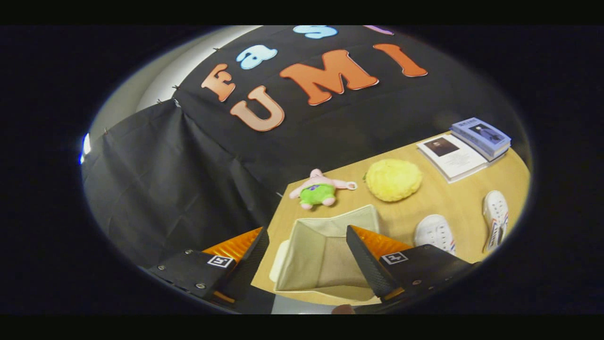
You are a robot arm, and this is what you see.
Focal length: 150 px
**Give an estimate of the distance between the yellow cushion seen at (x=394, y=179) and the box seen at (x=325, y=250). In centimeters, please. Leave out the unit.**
29.1

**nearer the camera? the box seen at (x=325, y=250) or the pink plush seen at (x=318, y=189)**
box

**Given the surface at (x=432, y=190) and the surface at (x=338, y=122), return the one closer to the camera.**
surface at (x=432, y=190)

